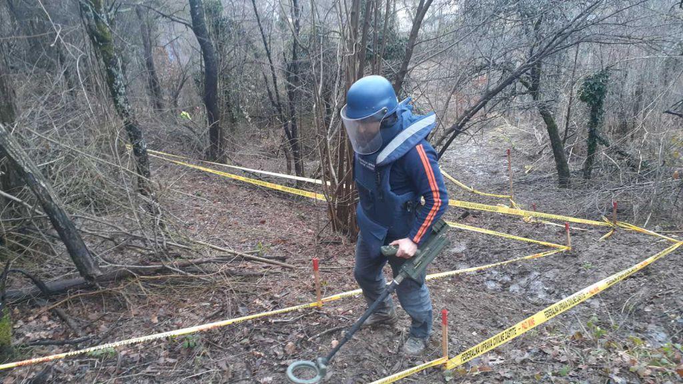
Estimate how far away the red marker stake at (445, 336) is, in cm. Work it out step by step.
Edge pixels: (444, 309), (444, 357)
Real size ~ 35.9 cm
Apparent size = 357 - 309 = 48 px
Focal length ~ 420 px
Depth = focal length * real size / apparent size = 420 * 35.9 / 48 = 314.1 cm
